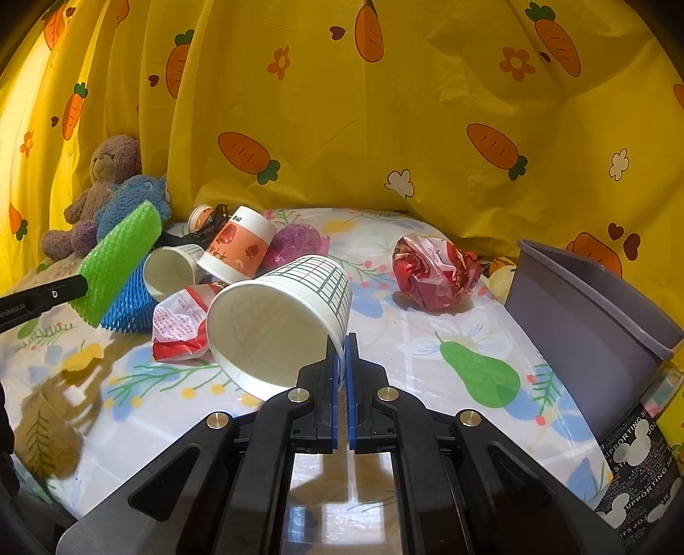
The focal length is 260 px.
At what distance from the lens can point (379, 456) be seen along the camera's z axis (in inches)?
5.32

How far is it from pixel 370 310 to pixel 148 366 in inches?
9.02

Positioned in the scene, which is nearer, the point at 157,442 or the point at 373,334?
the point at 157,442

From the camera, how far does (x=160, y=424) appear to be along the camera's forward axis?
0.14 meters

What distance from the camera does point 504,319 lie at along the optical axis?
9.88 inches

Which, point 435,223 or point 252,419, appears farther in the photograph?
point 435,223

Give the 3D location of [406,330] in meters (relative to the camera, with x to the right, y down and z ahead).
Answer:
(0.064, 0.049, 0.247)

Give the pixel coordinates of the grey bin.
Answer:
[599,325]

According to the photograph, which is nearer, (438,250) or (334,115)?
(438,250)

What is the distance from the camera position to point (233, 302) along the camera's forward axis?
122mm

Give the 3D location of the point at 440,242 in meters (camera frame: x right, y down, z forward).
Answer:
(0.111, -0.041, 0.275)

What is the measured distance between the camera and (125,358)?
0.605 feet

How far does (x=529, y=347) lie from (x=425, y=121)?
0.47 meters

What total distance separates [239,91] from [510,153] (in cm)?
62.5

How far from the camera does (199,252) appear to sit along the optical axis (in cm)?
28.3

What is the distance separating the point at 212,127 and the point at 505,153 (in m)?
0.65

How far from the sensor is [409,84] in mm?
413

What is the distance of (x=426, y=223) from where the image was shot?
1.682 feet

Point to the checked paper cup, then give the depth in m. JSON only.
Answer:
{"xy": [278, 316], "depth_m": 0.150}
